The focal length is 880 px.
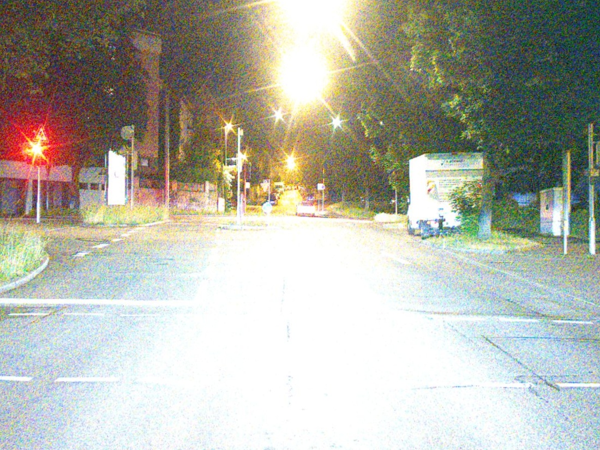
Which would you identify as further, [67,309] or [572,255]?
[572,255]

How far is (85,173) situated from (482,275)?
4892 centimetres

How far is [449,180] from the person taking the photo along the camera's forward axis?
103 ft

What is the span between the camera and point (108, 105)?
49177mm

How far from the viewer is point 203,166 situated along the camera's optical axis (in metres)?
76.7

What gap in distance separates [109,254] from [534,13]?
526 inches

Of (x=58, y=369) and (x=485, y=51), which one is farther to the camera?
(x=485, y=51)

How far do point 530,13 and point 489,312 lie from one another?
591 inches

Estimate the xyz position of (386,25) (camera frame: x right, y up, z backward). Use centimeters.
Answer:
(417, 916, -4218)

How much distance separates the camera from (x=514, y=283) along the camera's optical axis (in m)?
16.4

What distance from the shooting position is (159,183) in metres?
68.7

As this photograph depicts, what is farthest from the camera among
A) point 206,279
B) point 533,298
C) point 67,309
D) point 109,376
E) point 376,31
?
point 376,31

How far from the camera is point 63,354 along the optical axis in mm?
8612

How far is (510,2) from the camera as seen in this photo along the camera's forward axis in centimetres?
2465

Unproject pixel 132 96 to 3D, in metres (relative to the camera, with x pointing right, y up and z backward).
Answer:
(-9.60, 6.98, -50.28)

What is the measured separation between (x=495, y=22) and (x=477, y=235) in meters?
6.73

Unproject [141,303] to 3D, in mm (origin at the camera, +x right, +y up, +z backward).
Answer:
(-2261, -1064, -12604)

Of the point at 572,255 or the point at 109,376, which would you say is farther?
the point at 572,255

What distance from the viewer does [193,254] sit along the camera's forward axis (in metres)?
22.4

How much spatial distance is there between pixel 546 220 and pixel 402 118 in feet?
35.7

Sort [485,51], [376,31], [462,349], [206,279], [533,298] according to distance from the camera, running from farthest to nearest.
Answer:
[376,31]
[485,51]
[206,279]
[533,298]
[462,349]

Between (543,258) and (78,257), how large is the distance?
11420 mm

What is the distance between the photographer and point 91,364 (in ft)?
26.6
